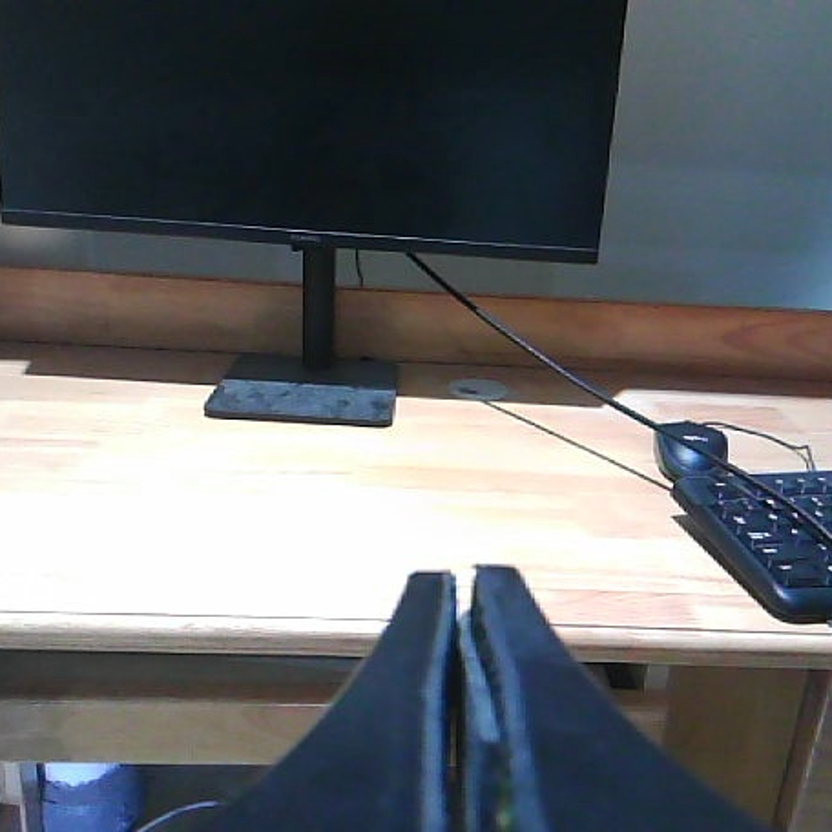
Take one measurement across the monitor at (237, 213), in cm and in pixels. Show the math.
Real span ≈ 55.3 cm
Edge pixels: (0, 213), (603, 213)
Span in pixels = 603 - 0 = 603 px
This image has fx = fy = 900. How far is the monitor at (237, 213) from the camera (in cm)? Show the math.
Distance = focal length × real span / span in pixels = 900 × 55.3 / 603 = 82.5 cm
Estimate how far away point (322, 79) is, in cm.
79.3
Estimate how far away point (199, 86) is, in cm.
79.2
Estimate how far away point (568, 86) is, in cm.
80.7
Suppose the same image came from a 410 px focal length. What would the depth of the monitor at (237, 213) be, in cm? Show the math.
Distance = focal length × real span / span in pixels = 410 × 55.3 / 603 = 37.6 cm
